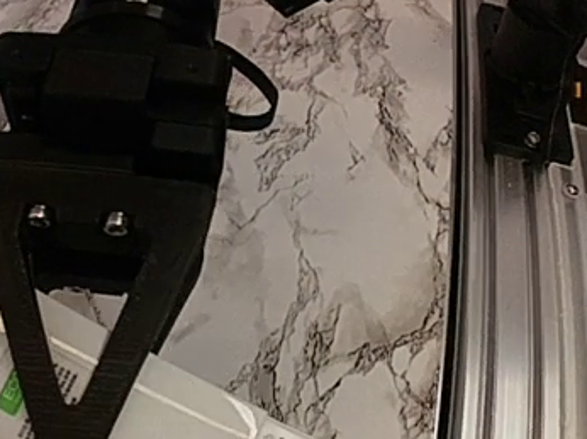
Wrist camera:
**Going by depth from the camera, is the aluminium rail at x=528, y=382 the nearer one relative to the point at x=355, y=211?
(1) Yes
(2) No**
(1)

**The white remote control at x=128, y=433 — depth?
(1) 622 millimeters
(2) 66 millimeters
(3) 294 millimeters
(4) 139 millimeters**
(4)

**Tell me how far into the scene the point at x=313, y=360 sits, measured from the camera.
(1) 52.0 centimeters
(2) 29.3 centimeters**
(2)

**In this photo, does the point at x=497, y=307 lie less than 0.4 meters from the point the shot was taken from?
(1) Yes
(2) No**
(1)

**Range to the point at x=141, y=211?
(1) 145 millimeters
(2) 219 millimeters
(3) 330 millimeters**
(1)

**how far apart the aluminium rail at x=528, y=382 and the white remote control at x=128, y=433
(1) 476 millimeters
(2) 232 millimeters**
(2)

